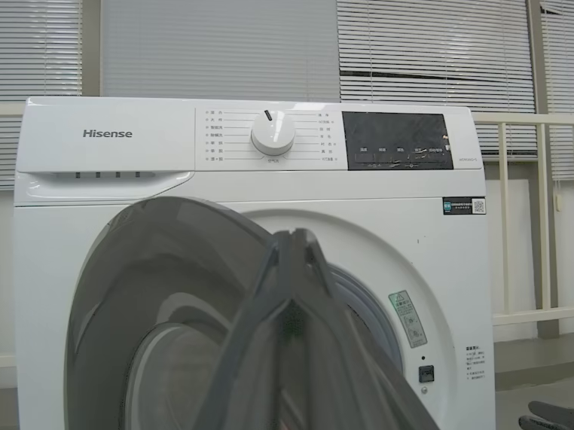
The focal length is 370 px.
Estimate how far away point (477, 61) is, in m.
1.260
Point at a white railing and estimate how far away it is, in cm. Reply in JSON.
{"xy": [515, 314], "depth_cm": 134.3}
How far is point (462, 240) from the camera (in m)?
0.474
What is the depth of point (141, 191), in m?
0.394
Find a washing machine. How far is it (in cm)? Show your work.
Location: (371, 171)
Opposite edges: (14, 275), (489, 275)
Span in the image = 489 - 14 = 475 px
Real span ≈ 54.3 cm
Depth = focal length · real span / span in the image = 370 · 54.3 / 475 = 42.3 cm
